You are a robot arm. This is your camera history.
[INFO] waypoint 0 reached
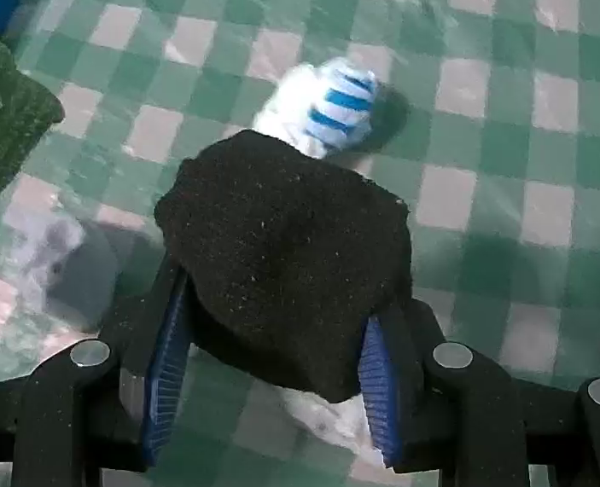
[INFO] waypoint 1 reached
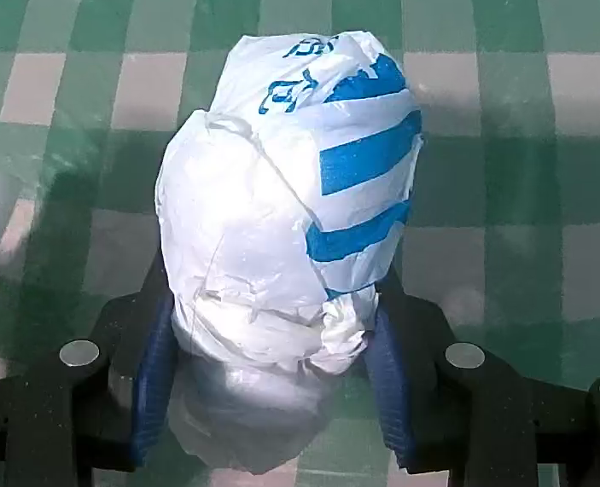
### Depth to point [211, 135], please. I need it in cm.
8.7 centimeters.

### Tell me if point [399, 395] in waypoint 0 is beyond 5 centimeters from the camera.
Yep.

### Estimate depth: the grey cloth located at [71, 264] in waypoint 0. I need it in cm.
25.3 centimeters.

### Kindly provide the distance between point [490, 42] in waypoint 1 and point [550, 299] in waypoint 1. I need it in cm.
10.3 centimeters.

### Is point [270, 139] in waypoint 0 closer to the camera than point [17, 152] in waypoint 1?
Yep.

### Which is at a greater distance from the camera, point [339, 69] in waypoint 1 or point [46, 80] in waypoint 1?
Point [46, 80] in waypoint 1.

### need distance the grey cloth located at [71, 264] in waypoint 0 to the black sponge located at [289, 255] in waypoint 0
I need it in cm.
18.8 centimeters.

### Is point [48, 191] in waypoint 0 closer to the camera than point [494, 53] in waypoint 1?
Nope.

